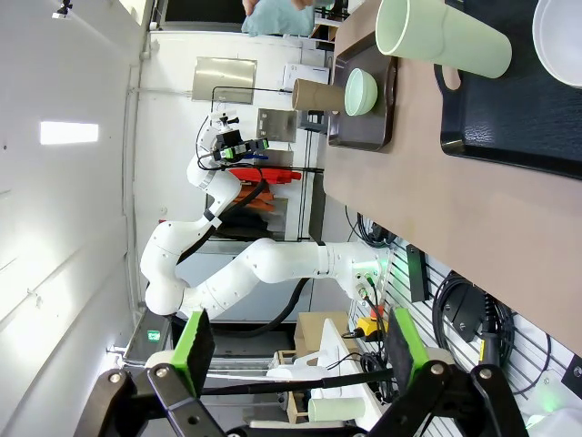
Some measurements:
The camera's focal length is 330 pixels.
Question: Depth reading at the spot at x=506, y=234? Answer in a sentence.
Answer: Measured from the camera, the spot at x=506, y=234 is 35cm away.

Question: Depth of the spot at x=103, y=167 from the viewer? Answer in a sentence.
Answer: Measured from the camera, the spot at x=103, y=167 is 302cm away.

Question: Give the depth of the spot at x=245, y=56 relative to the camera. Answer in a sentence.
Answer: Judging by eye, the spot at x=245, y=56 is 402cm from the camera.

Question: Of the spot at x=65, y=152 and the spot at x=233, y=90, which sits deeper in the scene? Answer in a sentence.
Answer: Comparing how far the spot at x=65, y=152 and the spot at x=233, y=90 are from the camera, the farther is the spot at x=233, y=90.

